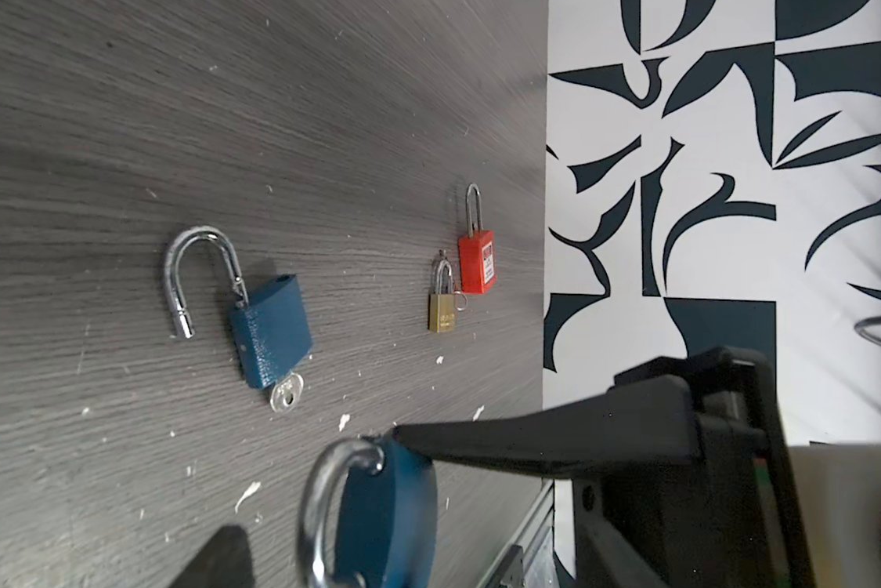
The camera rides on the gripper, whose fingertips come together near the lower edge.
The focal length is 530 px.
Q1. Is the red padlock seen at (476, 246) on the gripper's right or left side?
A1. Right.

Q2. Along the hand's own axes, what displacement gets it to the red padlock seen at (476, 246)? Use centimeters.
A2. 6.4 cm right, 10.6 cm down, 34.5 cm forward.

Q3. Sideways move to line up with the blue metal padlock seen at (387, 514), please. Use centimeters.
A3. 0.4 cm left.

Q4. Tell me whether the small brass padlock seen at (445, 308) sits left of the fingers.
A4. No.

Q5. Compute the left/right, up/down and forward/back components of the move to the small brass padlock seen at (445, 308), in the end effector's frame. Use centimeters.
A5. 3.4 cm right, 12.9 cm down, 28.9 cm forward.

